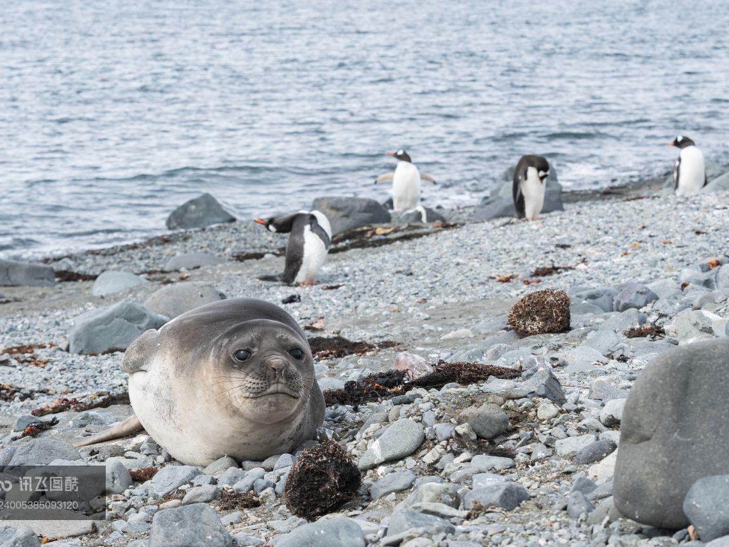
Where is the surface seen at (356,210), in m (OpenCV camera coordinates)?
(-0.18, -1.48, 20.98)

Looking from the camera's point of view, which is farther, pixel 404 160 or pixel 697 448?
pixel 404 160

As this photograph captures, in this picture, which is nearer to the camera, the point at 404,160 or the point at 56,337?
the point at 56,337

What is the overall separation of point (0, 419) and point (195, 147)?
27.3 m

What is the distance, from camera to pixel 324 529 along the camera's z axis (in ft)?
12.3

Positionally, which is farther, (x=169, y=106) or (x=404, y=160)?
(x=169, y=106)

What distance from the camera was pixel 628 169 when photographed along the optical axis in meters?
29.9

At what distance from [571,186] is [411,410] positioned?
22960mm

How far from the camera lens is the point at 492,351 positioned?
755 centimetres

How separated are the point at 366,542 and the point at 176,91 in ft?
149

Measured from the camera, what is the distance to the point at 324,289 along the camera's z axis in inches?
528

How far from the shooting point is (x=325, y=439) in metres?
5.56

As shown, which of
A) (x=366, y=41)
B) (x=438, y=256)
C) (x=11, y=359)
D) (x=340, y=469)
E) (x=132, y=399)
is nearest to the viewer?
(x=340, y=469)

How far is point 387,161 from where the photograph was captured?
105 feet

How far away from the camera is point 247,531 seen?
4312 mm

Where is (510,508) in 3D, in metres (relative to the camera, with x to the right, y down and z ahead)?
(0.64, 1.04, 3.96)

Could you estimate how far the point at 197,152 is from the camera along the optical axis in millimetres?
33313

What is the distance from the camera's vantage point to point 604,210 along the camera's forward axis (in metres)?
16.6

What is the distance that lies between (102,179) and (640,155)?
747 inches

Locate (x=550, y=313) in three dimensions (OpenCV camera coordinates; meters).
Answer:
(1.68, 0.36, 8.06)

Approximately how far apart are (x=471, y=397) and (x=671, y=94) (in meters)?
45.4

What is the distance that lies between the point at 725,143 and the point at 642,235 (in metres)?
22.1

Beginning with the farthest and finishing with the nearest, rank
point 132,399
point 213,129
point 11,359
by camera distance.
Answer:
point 213,129
point 11,359
point 132,399
